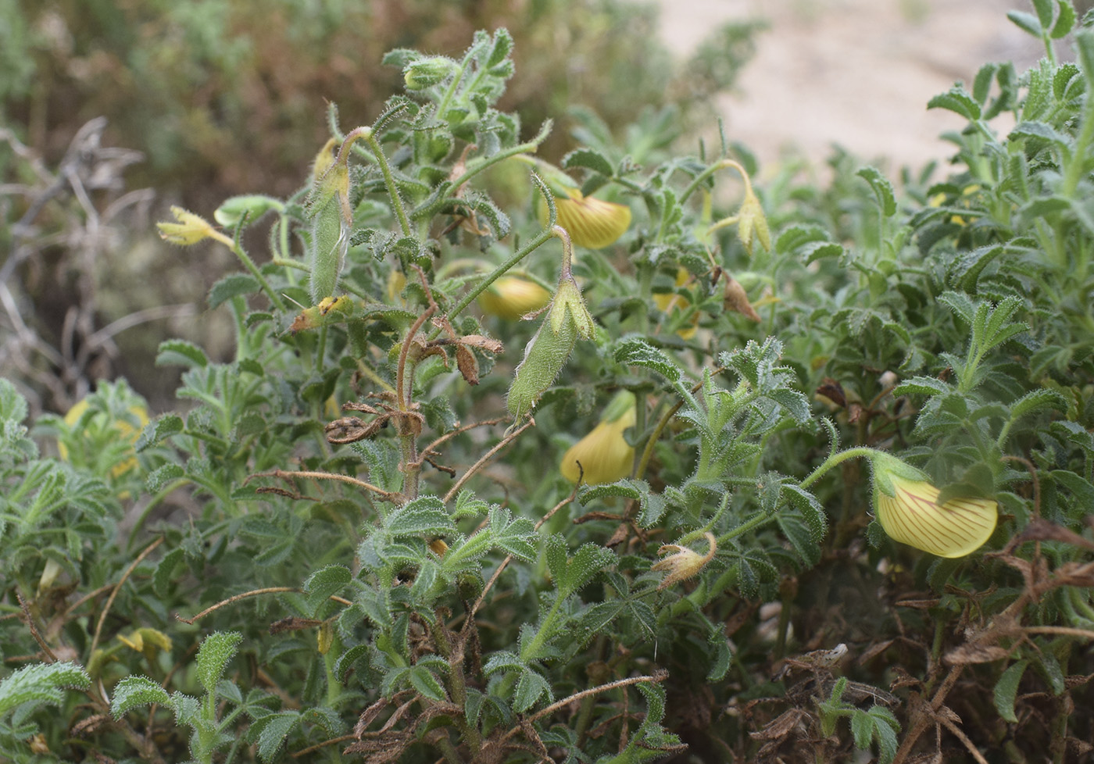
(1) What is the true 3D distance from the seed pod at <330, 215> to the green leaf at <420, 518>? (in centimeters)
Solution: Around 3.9 centimeters
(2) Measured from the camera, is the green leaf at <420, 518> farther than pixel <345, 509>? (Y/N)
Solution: N
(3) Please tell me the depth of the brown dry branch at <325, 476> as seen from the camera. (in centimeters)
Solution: Around 14.5 centimeters
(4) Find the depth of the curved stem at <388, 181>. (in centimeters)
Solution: Around 14.4 centimeters
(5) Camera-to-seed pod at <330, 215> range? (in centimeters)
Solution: Around 14.8 centimeters
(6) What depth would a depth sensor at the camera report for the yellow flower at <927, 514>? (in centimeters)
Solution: Around 14.3 centimeters
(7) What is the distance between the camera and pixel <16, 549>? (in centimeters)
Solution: Around 16.4 centimeters
